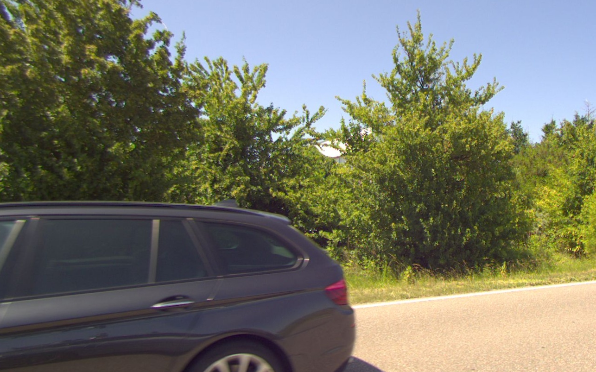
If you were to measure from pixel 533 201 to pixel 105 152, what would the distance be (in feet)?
58.4

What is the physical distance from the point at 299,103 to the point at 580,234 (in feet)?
39.9

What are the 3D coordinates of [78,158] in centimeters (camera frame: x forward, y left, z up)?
(884, 392, 46)

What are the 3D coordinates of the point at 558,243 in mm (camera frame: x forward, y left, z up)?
(18273, -11151, -2334)

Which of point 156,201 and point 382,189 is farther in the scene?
point 382,189

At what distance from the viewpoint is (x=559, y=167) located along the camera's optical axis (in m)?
20.8

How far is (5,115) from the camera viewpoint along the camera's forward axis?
28.6 ft

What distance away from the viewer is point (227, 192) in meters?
16.0

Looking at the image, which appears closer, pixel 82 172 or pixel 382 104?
pixel 82 172

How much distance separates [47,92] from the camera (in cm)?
1008

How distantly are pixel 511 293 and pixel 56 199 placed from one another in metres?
8.46

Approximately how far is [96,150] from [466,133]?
8.92m

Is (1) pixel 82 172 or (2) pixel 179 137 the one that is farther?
(2) pixel 179 137

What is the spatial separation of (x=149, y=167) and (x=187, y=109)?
1.41 meters

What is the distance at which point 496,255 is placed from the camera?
13.7 m

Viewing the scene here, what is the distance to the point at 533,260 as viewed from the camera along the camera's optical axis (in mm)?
14210

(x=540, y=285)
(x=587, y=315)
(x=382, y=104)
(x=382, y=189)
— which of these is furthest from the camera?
(x=382, y=104)

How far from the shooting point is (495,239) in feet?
43.9

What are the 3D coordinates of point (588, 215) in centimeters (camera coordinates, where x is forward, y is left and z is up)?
(1634, -1118, -108)

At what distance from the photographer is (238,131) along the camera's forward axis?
16094 mm

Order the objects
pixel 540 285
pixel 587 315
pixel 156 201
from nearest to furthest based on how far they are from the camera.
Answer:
1. pixel 587 315
2. pixel 540 285
3. pixel 156 201

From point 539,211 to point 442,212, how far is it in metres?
9.37

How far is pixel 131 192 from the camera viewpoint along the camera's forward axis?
9.90 m
